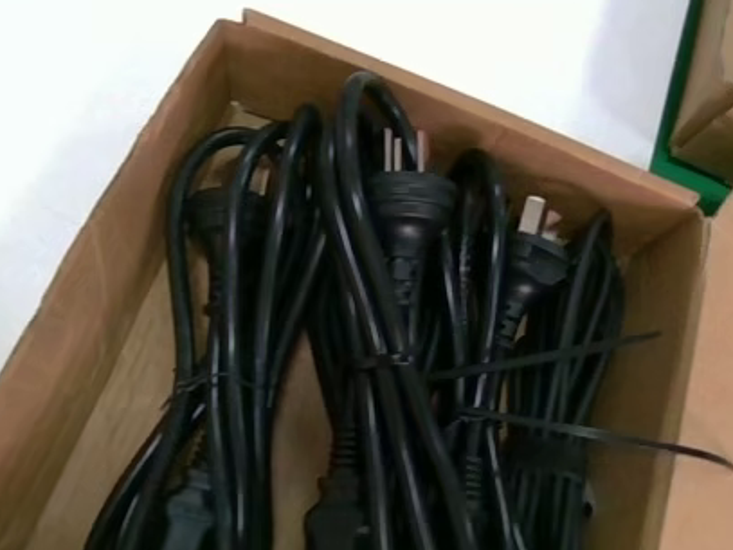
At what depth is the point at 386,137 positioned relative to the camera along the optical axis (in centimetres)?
24.8

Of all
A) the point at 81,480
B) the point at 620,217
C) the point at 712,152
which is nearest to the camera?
the point at 81,480

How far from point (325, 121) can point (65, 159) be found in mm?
105

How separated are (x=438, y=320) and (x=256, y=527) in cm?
9.1

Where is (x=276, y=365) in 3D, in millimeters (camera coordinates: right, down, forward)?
(-30, 30, 233)

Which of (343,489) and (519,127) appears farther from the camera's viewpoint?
(519,127)

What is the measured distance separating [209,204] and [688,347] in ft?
0.57

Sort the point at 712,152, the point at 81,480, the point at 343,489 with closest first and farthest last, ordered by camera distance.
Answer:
the point at 343,489 < the point at 81,480 < the point at 712,152

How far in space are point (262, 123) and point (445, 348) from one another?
12.3cm

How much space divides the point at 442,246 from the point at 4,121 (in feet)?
0.58

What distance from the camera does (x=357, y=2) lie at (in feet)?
1.07

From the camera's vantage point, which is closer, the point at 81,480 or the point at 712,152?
the point at 81,480

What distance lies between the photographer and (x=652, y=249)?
27.7 cm

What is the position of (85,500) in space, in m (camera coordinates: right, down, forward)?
(-0.096, 0.077, 0.238)

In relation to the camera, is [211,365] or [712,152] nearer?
[211,365]

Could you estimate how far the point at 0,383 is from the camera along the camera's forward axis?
0.648ft

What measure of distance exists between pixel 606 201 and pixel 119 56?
204 mm

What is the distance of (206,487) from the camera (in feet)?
0.72

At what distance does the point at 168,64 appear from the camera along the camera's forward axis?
30.1 centimetres

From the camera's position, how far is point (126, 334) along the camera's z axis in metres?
0.26

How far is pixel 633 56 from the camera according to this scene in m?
0.34

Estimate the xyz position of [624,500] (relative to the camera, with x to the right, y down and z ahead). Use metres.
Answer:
(0.088, 0.077, 0.233)

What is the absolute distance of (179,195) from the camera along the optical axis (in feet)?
0.82
